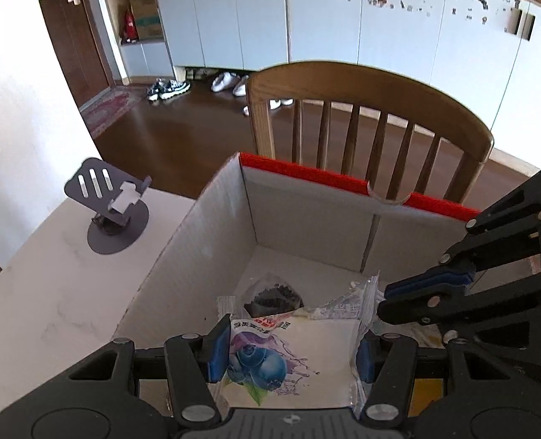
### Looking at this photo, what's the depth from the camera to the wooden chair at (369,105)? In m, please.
about 0.507 meters

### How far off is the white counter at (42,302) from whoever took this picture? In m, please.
about 0.275 meters

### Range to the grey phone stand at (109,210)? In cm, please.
about 28.3 centimeters

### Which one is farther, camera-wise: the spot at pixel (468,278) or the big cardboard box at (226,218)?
the big cardboard box at (226,218)

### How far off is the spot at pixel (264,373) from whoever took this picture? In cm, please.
about 11.9 centimeters

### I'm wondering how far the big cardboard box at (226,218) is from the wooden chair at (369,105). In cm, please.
about 39.8 centimeters

